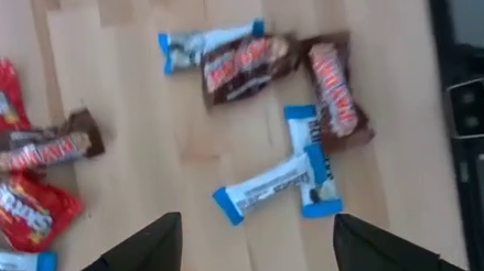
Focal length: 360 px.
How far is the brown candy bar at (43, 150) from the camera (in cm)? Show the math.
True size ≈ 3.1 cm
Edges: (37, 129), (48, 166)
Size in pixels = sqrt((48 - 37)^2 + (166 - 129)^2) = 39 px
Depth = focal length * true size / size in pixels = 360 * 3.1 / 39 = 28.6 cm
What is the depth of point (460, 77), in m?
0.301
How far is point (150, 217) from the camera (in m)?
0.302
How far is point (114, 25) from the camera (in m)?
0.298
